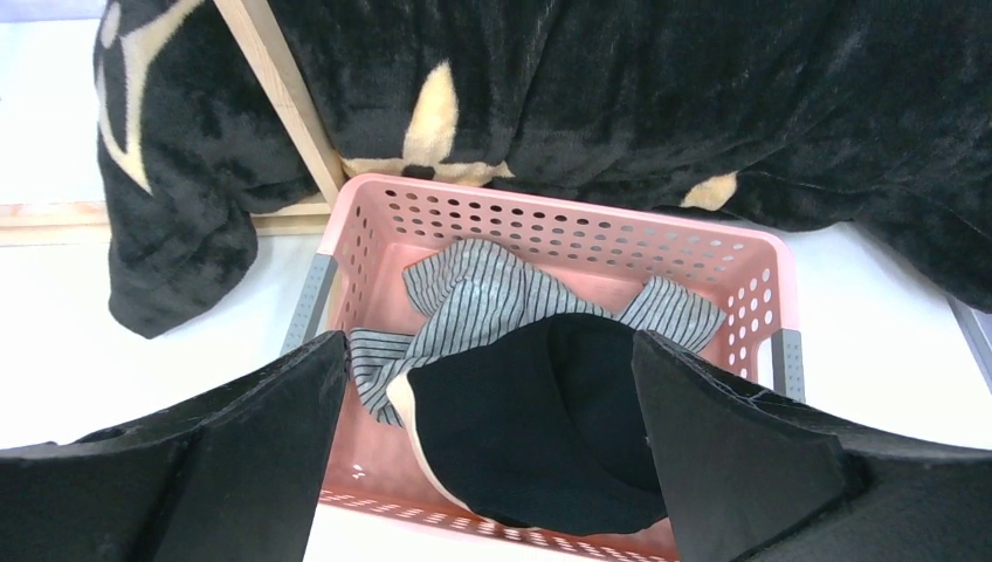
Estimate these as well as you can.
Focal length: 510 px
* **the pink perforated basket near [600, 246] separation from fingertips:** 23 centimeters
